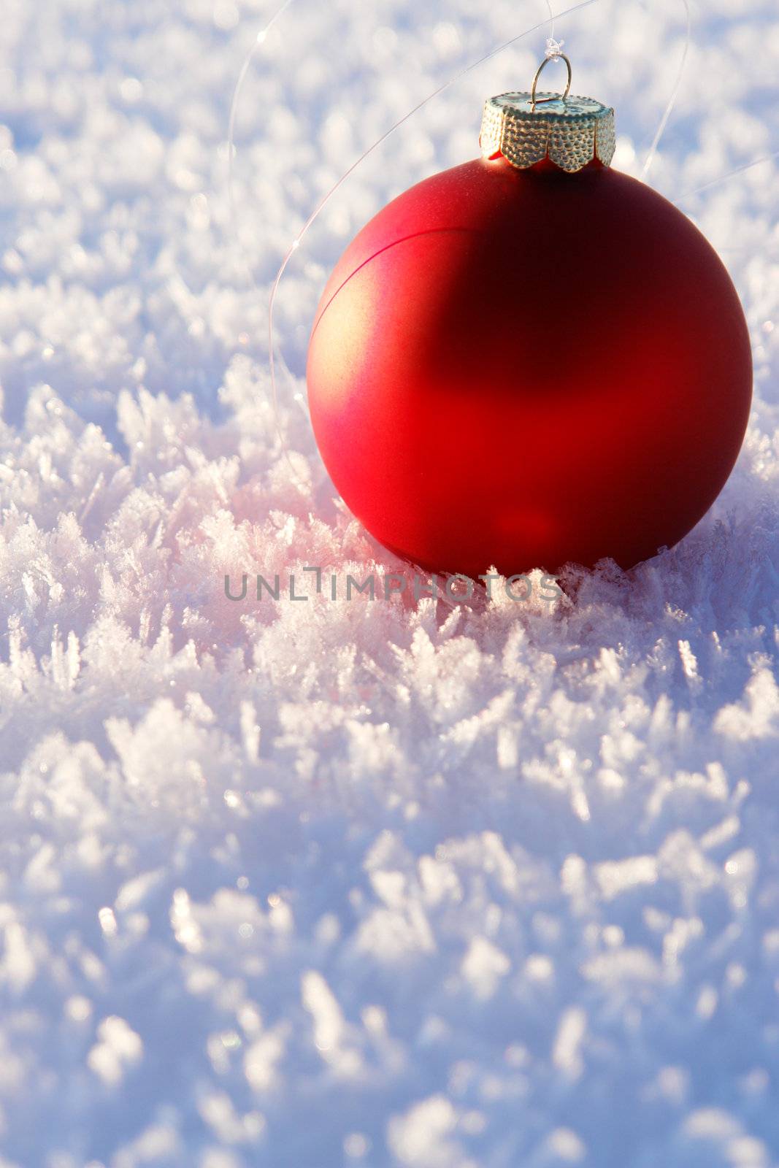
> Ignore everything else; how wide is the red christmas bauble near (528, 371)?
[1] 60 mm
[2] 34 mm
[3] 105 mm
1
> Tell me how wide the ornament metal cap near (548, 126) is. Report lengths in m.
0.018 m
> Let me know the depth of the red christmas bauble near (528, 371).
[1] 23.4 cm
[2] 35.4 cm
1
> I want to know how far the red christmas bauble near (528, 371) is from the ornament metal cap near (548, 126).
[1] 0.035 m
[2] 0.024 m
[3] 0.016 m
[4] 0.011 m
1
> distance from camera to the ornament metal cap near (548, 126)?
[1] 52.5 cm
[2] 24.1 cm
2
